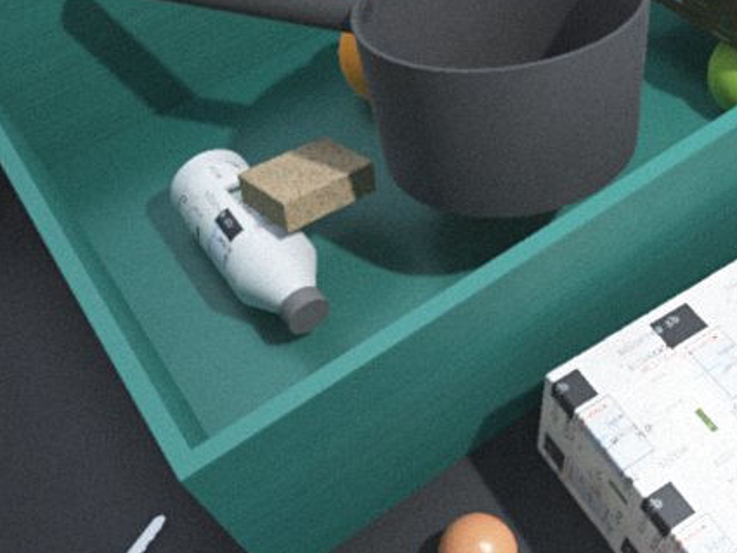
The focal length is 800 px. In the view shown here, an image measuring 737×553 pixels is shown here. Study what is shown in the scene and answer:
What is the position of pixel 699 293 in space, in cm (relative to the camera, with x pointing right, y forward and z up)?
(17.7, 41.1, -0.9)

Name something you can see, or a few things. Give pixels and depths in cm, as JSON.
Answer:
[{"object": "box", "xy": [307, 182], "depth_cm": 50.8}, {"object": "bottle", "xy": [248, 241], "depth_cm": 51.8}]

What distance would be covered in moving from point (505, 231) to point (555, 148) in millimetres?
145

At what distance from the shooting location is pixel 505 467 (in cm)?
47.2

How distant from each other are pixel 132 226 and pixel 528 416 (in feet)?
1.077

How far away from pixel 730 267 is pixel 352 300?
0.813 ft

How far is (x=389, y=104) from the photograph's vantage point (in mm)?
451

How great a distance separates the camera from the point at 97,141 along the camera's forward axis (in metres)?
0.669

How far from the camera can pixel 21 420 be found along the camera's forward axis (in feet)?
1.761

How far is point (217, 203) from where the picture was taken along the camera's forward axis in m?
0.540

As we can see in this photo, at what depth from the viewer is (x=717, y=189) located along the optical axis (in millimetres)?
420

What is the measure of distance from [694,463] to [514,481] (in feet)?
0.427

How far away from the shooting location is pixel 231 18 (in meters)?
0.659

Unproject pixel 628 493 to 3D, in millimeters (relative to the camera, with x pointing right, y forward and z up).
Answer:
(125, 370, -104)

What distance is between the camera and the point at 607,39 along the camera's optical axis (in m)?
0.400
